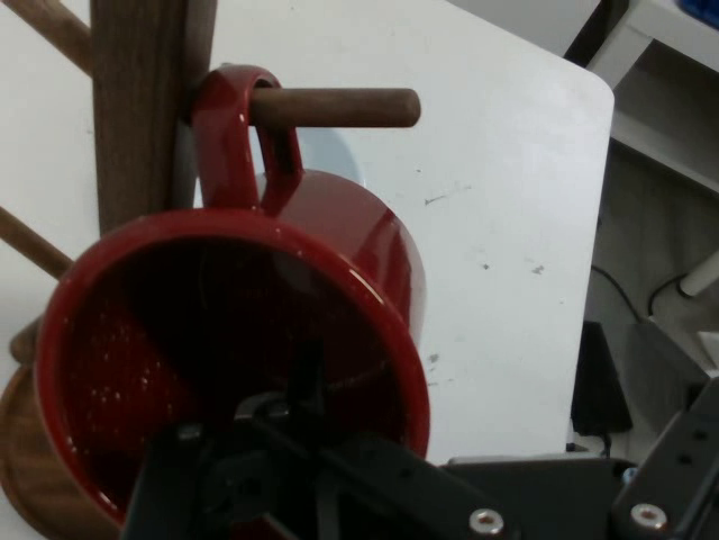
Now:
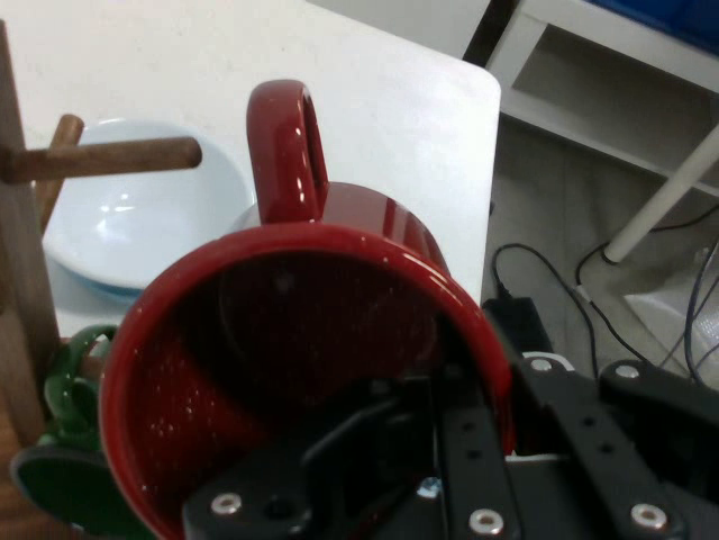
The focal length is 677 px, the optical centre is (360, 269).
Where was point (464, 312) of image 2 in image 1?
moved
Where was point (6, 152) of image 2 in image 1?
[195, 87]
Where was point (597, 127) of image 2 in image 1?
[689, 153]
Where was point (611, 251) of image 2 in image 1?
[688, 284]
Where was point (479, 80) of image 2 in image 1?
[593, 88]
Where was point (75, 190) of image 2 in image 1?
hidden
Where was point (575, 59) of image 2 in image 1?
[672, 80]
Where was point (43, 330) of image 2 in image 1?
hidden
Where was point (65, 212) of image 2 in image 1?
hidden
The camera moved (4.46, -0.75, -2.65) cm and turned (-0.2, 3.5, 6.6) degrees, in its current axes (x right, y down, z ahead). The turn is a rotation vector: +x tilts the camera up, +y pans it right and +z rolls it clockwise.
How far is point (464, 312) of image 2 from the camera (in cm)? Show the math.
In image 1: it moved, so can't triangulate
Estimated depth ≈ 14.3 cm
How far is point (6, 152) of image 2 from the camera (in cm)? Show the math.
In image 1: (195, 87)
Lens distortion: small
Corrected for the turn = (195, 87) rotated by (0.2, -3.5, -6.6) degrees = (130, 104)
Shift in x = 130 - 6 = 124 px
Pixels from centre = 130 - 360 = -230 px
Depth = (focal length × move right - pixels from centre × move ahead) / shift = (677 × 4.46 - (-230) × (-2.65)) / 124 = (3019.42 - 609.5) / 124 = 2409.92 / 124 = 19.4 cm
